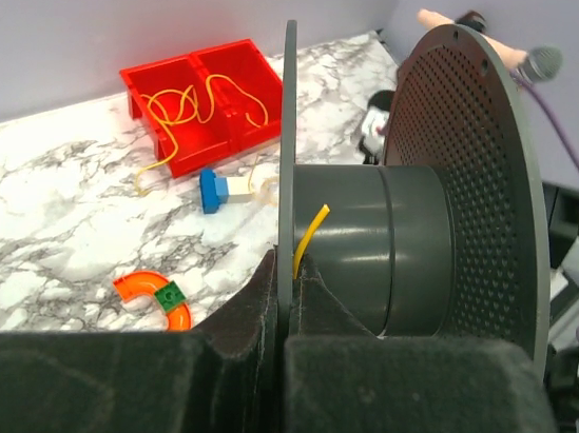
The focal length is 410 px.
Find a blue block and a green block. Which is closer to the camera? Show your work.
Blue block: pixel (207, 177), depth: about 65.0 cm
Green block: pixel (170, 297), depth: about 55.1 cm
Depths: 55.1 < 65.0
Answer: green block
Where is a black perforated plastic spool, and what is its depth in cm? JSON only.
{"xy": [452, 123], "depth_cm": 15.9}
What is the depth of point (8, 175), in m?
0.591
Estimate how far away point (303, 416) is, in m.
0.030
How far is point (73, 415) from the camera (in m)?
0.030
